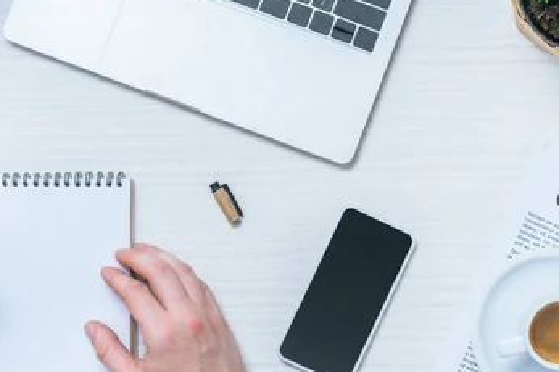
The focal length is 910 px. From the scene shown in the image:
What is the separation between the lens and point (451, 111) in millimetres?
881

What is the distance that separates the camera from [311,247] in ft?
2.87

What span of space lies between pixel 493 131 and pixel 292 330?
27 centimetres

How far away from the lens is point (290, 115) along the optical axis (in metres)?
0.86

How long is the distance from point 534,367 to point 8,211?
51 centimetres

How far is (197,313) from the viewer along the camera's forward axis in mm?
836

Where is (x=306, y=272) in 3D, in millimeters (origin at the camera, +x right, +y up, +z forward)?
(26, -83, 874)

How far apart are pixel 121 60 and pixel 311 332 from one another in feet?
1.03

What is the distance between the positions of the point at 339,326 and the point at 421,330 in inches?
3.1

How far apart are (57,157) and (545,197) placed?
0.47 meters

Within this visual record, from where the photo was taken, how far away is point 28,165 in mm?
880

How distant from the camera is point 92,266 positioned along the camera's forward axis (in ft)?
2.81

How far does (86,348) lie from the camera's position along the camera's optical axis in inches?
33.5

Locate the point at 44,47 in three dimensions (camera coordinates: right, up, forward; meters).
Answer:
(-0.23, 0.13, 0.87)

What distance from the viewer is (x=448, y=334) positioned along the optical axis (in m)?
0.87

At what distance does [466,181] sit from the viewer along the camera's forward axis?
0.88m

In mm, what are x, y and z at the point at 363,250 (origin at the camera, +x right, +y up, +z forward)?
(79, -60, 863)

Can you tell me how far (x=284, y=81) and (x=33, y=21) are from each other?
0.81 ft
